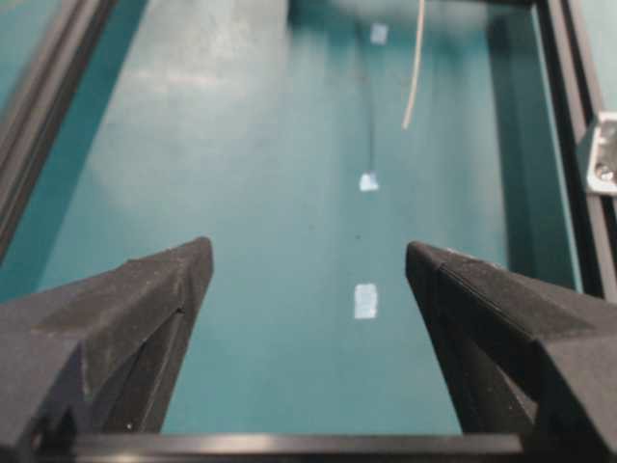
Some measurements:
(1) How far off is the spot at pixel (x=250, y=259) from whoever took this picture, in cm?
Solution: Roughly 30.4 centimeters.
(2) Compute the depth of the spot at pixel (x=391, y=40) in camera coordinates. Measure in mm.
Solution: Roughly 398 millimeters.
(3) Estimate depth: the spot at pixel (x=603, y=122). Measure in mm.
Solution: Roughly 281 millimeters.
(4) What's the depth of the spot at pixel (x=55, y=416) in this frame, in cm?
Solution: Roughly 8.8 centimeters.
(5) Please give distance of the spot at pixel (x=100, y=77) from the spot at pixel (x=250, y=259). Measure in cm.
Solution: Roughly 15.8 centimeters.
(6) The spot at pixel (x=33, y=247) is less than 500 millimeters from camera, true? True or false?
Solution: True.
